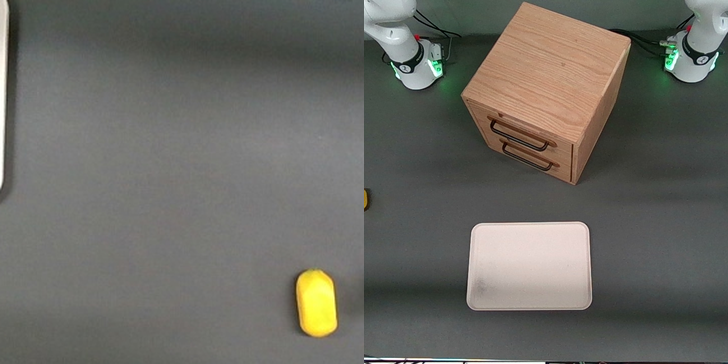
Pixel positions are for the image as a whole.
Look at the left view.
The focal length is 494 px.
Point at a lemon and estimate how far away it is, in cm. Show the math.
Location: (315, 303)
Edges: (313, 268), (318, 337)
Size in pixels = √((318 − 313)² + (337 − 268)²) = 69 px
Actual size ≈ 8.1 cm
Distance = focal length × actual size / size in pixels = 494 × 8.1 / 69 = 58.0 cm
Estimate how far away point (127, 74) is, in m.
0.587
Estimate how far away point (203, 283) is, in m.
0.613
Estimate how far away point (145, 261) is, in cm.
61.2
